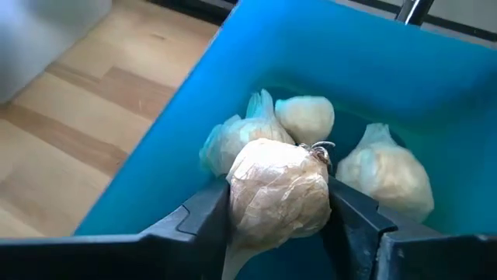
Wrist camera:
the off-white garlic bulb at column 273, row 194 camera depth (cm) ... 9
